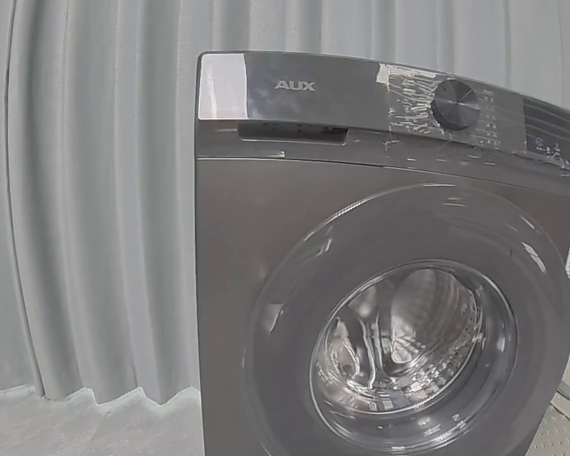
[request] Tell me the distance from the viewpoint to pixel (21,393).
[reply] Looks like 0.897 meters.
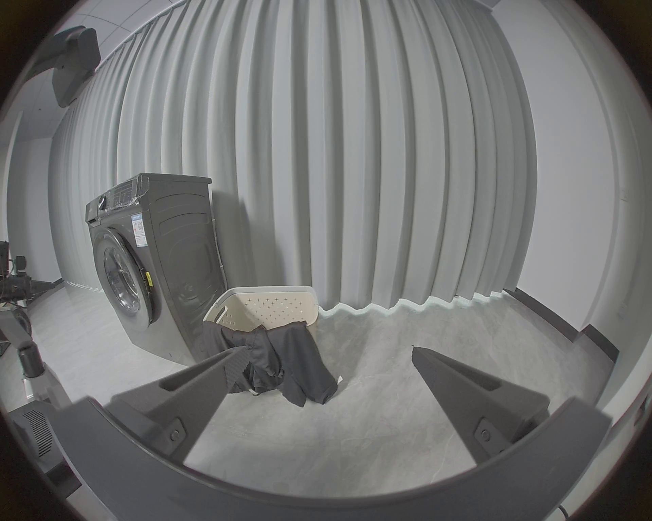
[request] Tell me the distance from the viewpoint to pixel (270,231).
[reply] Looks like 0.996 meters.
